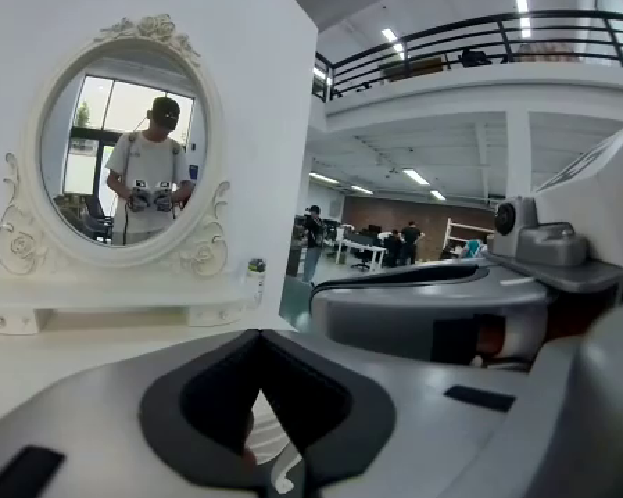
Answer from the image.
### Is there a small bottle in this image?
yes

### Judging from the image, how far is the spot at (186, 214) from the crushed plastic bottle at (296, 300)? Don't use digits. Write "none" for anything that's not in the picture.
none

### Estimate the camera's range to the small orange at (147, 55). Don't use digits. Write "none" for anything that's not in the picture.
none

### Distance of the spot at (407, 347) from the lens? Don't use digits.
three inches

